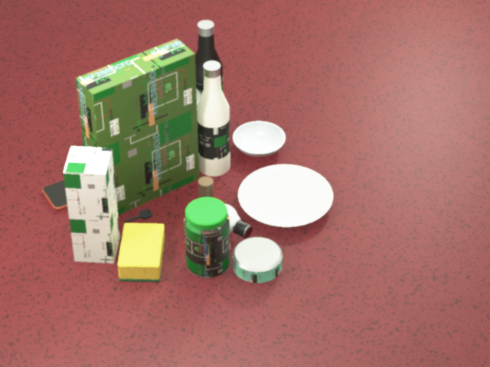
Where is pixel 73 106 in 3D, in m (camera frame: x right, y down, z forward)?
(-0.344, -0.154, 2.462)

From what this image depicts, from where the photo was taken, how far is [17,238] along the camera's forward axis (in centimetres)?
216.8

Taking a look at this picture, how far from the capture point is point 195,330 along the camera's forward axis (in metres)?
2.002

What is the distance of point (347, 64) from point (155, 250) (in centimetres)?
70.8

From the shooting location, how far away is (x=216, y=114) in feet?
7.239

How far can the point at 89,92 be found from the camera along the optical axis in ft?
6.644

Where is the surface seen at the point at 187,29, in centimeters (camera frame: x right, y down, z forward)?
(-12.6, -33.6, 267.4)

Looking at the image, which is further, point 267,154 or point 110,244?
point 267,154

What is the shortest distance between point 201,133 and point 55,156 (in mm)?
303

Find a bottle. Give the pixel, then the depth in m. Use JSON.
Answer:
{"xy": [213, 124], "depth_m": 2.217}

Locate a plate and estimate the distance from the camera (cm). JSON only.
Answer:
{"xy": [285, 195], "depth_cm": 225.0}

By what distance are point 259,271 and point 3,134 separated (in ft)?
2.114

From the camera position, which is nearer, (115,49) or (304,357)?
(304,357)

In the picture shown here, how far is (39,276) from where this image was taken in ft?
6.880

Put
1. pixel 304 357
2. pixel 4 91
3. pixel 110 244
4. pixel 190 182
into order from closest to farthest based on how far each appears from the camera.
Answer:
pixel 304 357 < pixel 110 244 < pixel 190 182 < pixel 4 91

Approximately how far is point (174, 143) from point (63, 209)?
236mm

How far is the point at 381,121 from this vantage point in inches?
95.41

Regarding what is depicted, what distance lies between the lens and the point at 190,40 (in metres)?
2.642

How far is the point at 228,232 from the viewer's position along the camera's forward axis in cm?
205.4
